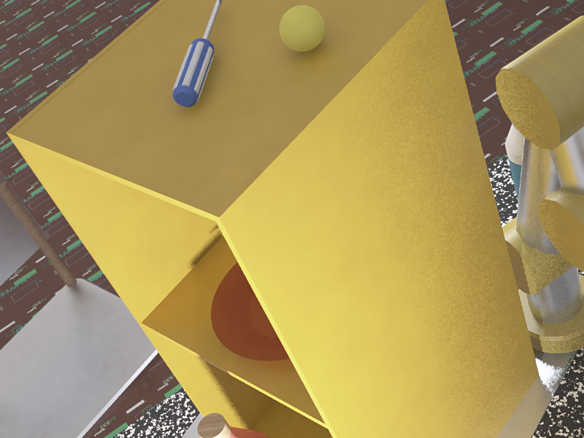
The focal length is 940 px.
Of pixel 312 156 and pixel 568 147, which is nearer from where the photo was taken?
pixel 312 156

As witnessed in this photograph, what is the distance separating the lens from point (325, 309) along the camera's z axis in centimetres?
83.9

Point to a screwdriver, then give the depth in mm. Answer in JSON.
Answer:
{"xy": [196, 66], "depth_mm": 834}

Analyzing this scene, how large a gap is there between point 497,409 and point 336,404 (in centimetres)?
34.2

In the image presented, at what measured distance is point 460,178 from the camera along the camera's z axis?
0.946 m

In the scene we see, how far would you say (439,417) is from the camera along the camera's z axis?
105.1 cm

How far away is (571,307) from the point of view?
47.60 inches

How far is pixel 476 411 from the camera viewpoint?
111.5 centimetres

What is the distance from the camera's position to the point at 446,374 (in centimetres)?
103.6

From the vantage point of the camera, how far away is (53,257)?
236.2 cm

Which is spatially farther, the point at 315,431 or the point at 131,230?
the point at 315,431

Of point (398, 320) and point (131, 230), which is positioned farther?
point (131, 230)

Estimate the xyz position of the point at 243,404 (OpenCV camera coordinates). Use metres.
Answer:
(-0.066, 0.250, 1.268)

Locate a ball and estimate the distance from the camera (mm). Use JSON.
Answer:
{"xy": [301, 28], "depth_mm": 802}

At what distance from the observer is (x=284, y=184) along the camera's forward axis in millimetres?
751

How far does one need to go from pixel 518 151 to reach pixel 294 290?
642 millimetres

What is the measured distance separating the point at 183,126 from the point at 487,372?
0.512 m

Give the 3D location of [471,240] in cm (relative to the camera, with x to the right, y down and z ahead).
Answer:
(19.1, 2.3, 99.6)

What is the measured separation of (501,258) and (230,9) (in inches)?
16.09
